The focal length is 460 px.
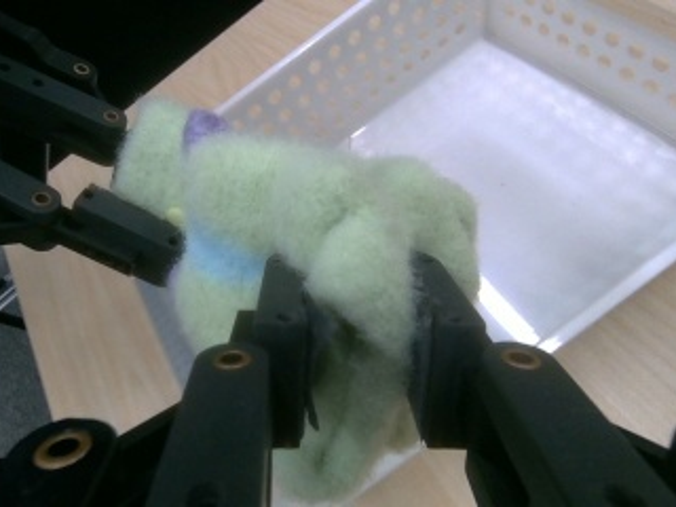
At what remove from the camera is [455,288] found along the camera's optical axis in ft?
0.271

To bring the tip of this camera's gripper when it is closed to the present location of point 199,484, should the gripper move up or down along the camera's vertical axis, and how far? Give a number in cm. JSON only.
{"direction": "down", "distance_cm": 1.7}

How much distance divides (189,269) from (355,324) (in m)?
0.037

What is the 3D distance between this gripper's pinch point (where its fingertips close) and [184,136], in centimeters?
6.1

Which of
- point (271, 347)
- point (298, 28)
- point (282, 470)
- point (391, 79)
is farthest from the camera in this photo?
point (298, 28)

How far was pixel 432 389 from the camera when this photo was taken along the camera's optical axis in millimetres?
75

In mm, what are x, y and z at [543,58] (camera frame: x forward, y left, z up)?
(309, -134, 128)

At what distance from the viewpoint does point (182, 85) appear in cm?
41.2

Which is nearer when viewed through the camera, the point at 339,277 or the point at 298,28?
the point at 339,277

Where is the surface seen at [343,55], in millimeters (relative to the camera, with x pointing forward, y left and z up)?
(284, -3, 122)

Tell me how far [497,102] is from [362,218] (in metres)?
0.269

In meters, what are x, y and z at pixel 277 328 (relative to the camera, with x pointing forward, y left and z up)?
(0.071, 0.009, -0.012)

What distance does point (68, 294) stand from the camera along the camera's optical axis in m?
0.345

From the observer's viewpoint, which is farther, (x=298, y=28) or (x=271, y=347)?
(x=298, y=28)

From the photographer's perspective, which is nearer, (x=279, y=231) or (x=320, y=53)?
(x=279, y=231)

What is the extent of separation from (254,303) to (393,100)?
27.5 cm

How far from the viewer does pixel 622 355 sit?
232mm

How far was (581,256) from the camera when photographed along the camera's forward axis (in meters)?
0.257

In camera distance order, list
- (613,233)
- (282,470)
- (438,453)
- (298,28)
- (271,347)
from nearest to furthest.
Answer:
(271,347), (282,470), (438,453), (613,233), (298,28)

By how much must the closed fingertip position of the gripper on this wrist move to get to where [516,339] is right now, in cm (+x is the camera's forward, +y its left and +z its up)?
(13.6, -9.3, -3.9)

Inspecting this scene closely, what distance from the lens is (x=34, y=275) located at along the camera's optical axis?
36.4 cm

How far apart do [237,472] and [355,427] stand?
1.56 inches

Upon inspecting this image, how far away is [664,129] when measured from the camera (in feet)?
0.888

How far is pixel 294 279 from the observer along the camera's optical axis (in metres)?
0.085

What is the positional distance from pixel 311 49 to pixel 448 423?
9.69 inches

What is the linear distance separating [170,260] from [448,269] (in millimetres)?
85

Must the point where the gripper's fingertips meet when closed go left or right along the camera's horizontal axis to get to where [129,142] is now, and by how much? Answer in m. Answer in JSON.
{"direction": "left", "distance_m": 0.062}
